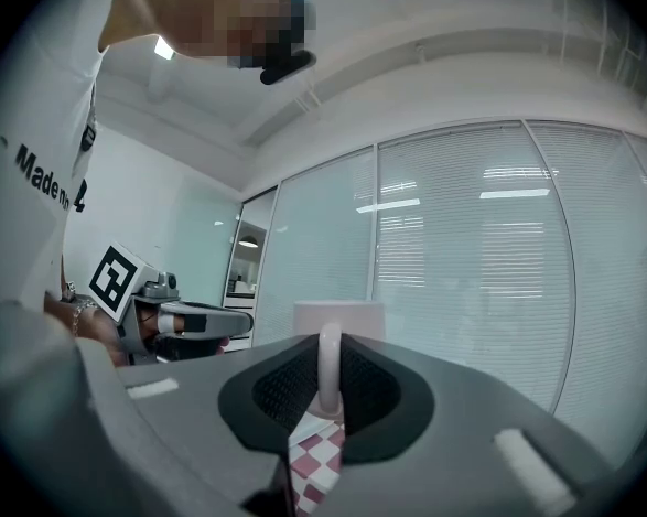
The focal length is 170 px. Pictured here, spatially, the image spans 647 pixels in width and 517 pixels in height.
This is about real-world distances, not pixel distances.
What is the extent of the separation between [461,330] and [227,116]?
4.033 m

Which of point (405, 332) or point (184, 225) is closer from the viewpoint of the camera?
point (405, 332)

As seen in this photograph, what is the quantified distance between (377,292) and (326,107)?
2.541 meters

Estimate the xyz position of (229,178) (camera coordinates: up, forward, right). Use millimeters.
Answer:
(1388, 2548, -1647)

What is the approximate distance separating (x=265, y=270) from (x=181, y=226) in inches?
59.46

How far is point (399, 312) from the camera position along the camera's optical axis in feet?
2.884

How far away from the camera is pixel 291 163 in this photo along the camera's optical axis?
197.3cm

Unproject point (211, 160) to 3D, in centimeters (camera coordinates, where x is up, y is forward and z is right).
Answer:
(162.8, 228.2, -191.0)

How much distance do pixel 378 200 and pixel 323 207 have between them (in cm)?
50.6

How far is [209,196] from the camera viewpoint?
7.356 feet

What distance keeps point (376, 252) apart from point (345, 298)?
1.196ft

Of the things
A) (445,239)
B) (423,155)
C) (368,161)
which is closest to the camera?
(445,239)

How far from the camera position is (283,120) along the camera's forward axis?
234.9 centimetres

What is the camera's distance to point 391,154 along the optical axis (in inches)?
44.78

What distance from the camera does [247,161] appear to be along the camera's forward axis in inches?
109.36

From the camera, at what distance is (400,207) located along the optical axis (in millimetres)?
1016

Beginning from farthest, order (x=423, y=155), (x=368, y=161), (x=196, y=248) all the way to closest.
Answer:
1. (x=196, y=248)
2. (x=368, y=161)
3. (x=423, y=155)

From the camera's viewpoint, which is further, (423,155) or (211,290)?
(211,290)

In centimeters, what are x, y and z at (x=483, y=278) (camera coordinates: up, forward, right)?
(-10.8, 65.1, 83.2)

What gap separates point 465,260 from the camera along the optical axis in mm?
724

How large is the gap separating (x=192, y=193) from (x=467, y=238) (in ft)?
10.352

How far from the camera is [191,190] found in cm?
201.9

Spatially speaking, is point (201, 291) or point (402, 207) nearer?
point (402, 207)
